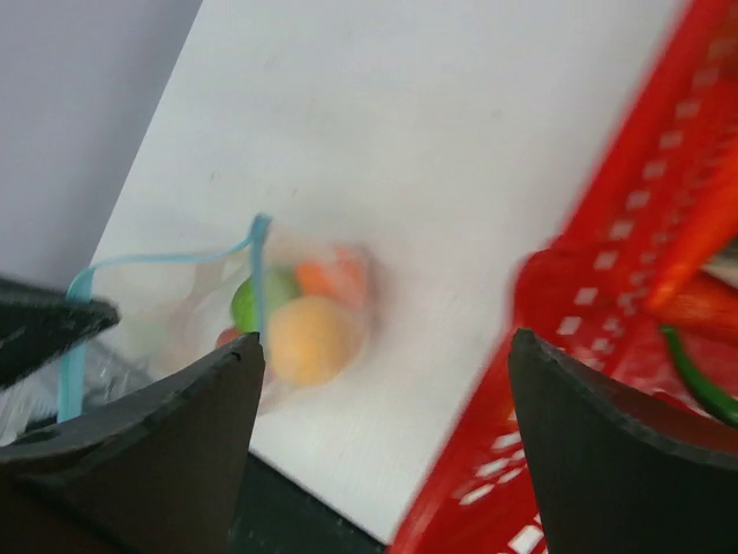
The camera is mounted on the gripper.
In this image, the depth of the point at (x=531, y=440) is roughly 0.12 metres.
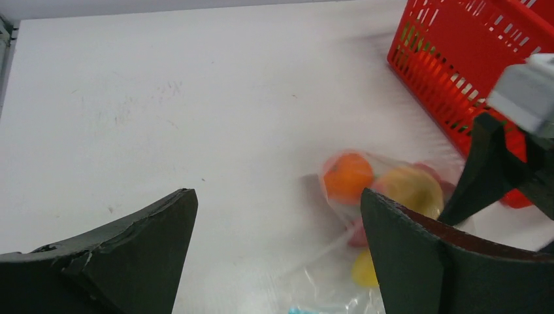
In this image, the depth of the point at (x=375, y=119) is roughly 0.53 metres.
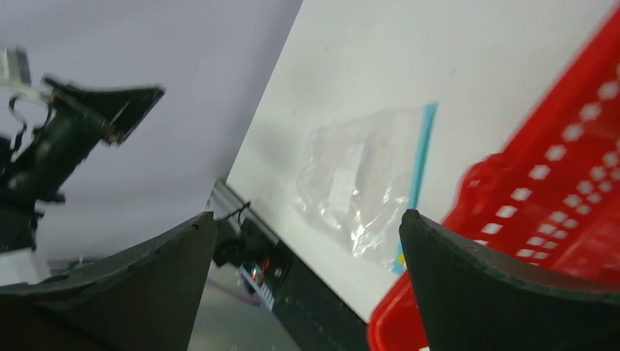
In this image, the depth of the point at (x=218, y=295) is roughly 0.80 metres.
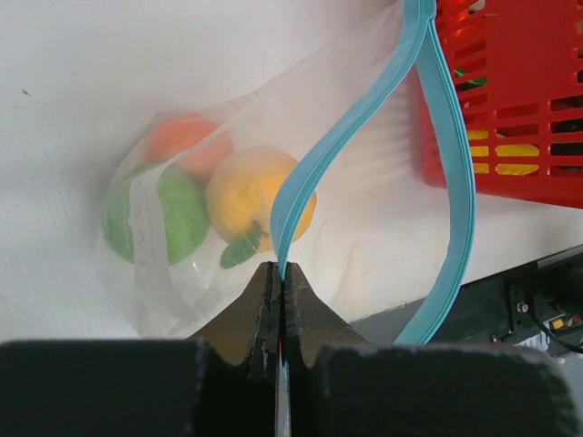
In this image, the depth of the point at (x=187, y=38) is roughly 0.36 metres.
